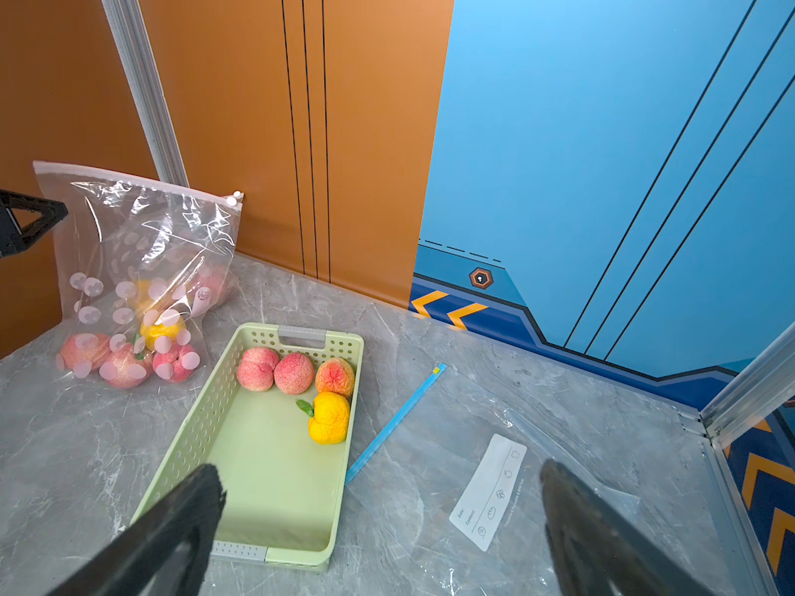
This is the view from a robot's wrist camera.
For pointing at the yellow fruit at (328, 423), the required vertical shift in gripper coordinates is down.
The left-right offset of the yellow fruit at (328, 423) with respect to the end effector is 7.4 cm left.
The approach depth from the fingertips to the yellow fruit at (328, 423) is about 27.9 cm.
